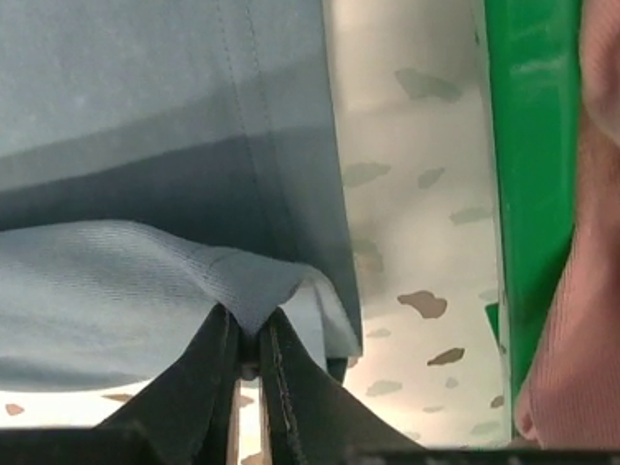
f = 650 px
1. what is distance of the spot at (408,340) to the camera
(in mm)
244 millimeters
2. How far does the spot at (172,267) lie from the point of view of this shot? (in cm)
18.1 centimeters
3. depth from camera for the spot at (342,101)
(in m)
0.166 meters
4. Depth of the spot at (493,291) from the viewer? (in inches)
8.9 inches
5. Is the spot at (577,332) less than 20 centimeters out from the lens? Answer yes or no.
Yes
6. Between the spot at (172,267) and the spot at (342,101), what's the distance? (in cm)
6.5 centimeters
